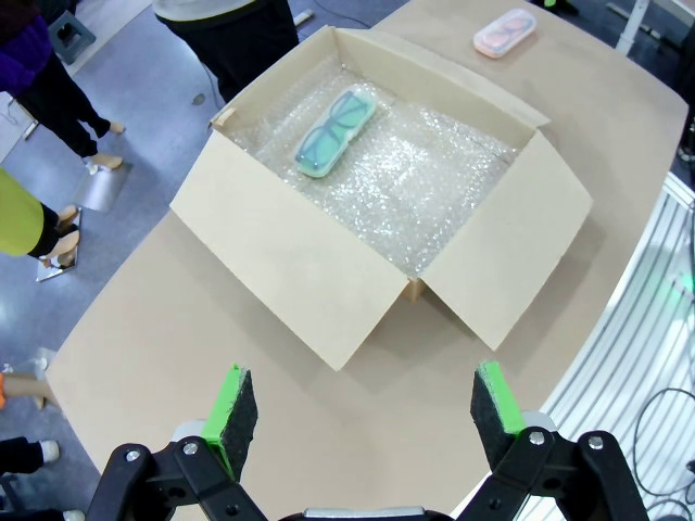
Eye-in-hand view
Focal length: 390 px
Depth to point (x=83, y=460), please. Maybe 136.9 centimeters.
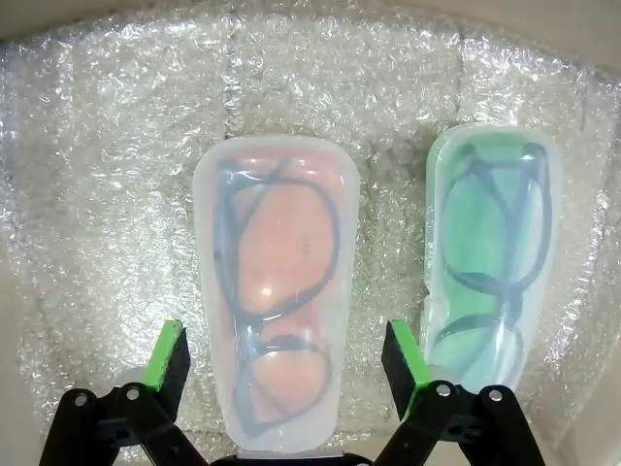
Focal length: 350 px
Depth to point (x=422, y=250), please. Maybe 15.7 centimeters.
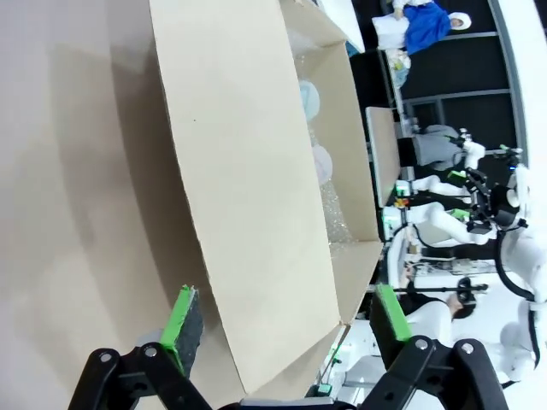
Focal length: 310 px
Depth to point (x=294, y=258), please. Maybe 25.8 centimeters.
